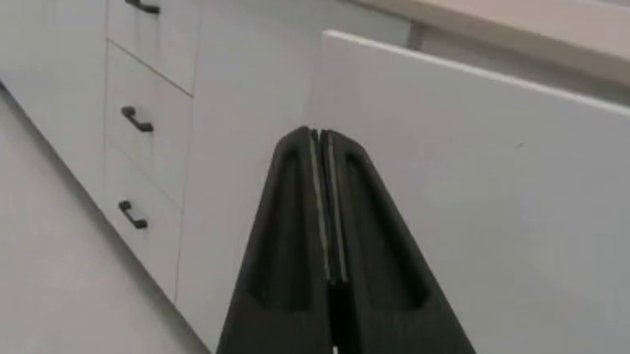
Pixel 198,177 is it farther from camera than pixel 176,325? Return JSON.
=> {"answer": false}
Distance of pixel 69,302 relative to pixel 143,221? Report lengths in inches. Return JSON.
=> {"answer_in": 11}
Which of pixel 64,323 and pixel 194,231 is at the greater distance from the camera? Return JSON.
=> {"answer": "pixel 64,323"}
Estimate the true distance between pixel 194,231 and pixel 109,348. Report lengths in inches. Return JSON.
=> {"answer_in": 14}
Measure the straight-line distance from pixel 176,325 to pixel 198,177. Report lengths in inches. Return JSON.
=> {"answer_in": 17}
